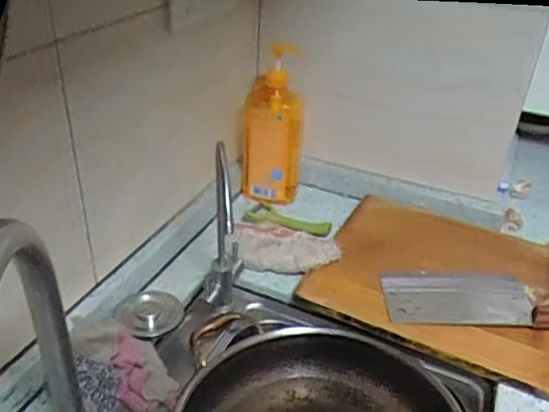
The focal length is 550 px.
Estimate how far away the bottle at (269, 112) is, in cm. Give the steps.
Edges: (278, 42), (268, 202)
Physical span ~ 26.4 cm
Span in pixels = sqrt((278 - 268)**2 + (202 - 42)**2) = 160 px
Depth = focal length * physical span / span in pixels = 550 * 26.4 / 160 = 90.8 cm
